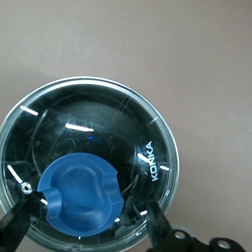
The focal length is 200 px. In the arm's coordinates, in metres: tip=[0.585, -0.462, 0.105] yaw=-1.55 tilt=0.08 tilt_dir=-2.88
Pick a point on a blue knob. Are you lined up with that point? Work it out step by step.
Blue knob: pixel (81, 197)
Where the gripper would land: (88, 205)
Gap right in the image ≈ -0.005 m
Gap up in the image ≈ 0.014 m
Image right, in the arm's axes = (cos(yaw), sin(yaw)) = (cos(-1.55), sin(-1.55)) = (0.021, -1.000)
Image up, in the arm's axes = (-sin(yaw), cos(yaw)) = (1.000, 0.021)
Move = gap right × image right + gap up × image up = -0.005 × (0.021, -1.000) + 0.014 × (1.000, 0.021) = (0.014, 0.005) m
Target = tip + move = (0.585, -0.462) + (0.014, 0.005) = (0.599, -0.457) m
Length of the move = √(0.014² + 0.005²) = 0.015 m
Lined up (within 0.02 m)? 0.015 < 0.02, so yes
